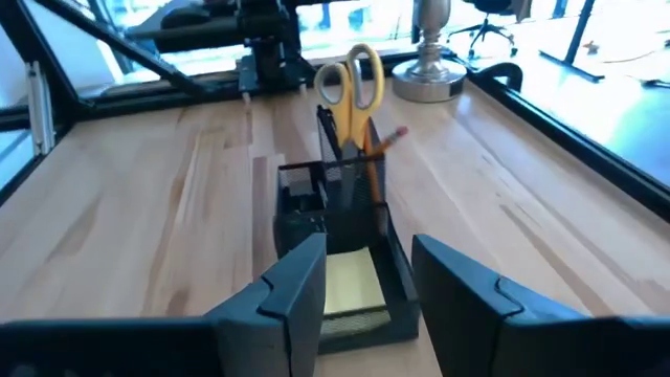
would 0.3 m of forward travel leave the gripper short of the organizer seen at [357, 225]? no
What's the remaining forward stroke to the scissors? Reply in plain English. It's 0.238 m.
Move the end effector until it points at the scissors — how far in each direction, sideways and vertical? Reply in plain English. Adjust 0.002 m left and 0.011 m up.
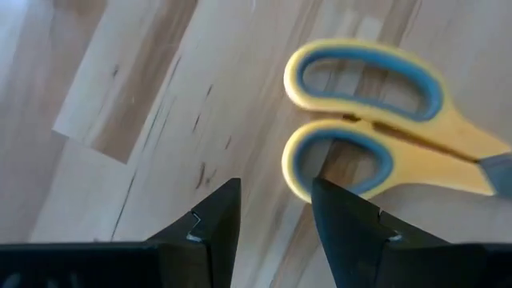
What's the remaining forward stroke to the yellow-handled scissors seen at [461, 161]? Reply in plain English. It's 0.007 m.
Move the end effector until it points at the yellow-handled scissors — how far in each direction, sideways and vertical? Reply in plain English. Adjust 0.079 m right and 0.011 m up.
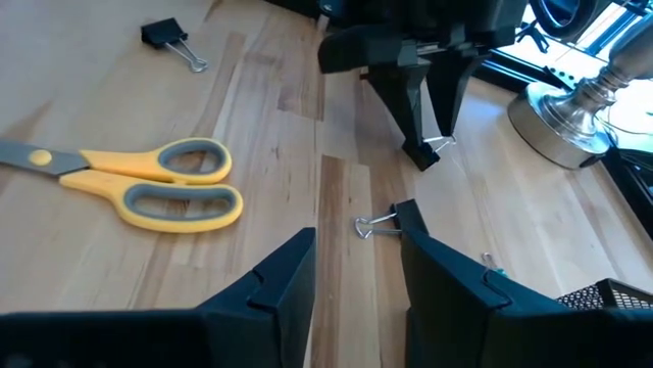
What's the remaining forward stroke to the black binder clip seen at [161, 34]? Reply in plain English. It's 0.212 m.
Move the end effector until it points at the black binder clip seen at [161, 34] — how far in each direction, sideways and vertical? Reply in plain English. Adjust 0.158 m left and 0.078 m up.
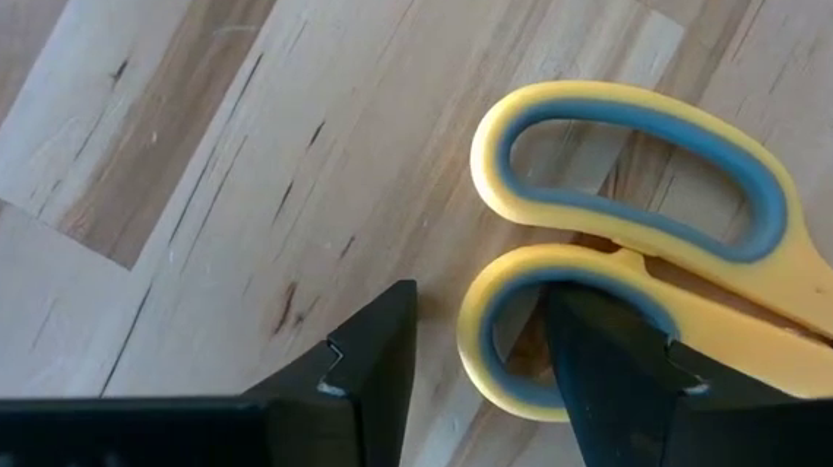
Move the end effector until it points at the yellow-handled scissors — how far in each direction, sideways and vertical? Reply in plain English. Adjust 0.062 m right and 0.010 m up.
